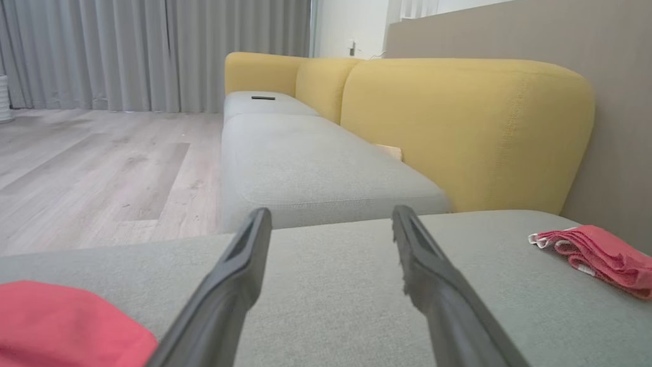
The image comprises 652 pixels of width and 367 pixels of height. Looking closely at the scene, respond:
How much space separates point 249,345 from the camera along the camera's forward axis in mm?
263

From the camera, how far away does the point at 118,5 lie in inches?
116.85

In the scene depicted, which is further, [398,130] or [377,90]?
[377,90]

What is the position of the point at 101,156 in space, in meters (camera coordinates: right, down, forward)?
(-1.349, -0.160, 1.843)

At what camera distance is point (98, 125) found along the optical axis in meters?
2.607

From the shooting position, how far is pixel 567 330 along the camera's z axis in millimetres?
307

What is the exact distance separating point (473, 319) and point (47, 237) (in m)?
1.393

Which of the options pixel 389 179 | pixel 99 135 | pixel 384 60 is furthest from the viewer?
pixel 99 135

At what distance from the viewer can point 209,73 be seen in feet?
11.246

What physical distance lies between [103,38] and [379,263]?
12.463ft

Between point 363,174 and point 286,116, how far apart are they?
80.8cm

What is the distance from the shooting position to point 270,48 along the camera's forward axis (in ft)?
11.536

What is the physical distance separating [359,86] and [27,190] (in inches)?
62.46

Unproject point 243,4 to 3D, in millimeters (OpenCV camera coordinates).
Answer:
(-878, -1903, 3287)

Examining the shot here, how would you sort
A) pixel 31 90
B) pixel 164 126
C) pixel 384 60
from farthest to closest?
pixel 31 90, pixel 164 126, pixel 384 60

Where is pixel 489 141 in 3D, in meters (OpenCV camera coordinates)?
(0.400, -0.104, 0.746)

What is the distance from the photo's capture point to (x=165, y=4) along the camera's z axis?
309.0cm

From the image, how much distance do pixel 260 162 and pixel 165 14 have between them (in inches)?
124.74

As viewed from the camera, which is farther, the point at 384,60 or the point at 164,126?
the point at 164,126

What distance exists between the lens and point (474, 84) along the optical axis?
31.65 inches

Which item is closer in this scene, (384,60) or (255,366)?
(255,366)

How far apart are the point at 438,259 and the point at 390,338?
0.240m

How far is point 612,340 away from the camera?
300 mm
